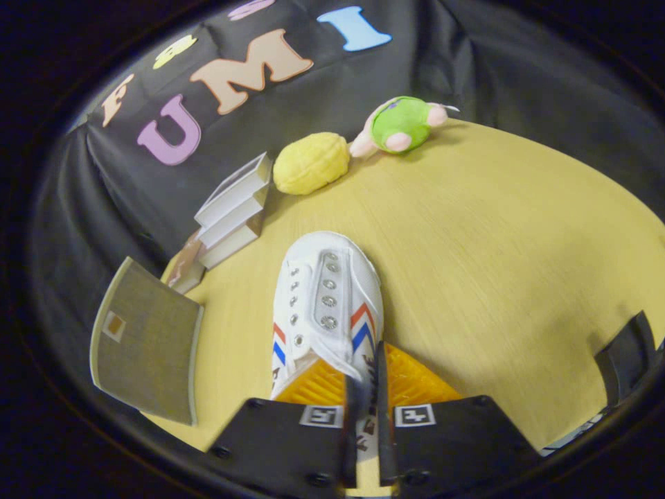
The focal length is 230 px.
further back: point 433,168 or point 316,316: Point 433,168.
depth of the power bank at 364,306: No power bank in this image.
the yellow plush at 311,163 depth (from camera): 401mm.
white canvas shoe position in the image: 327,298
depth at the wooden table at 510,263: 151mm.
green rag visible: Nope.
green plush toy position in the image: 400,125
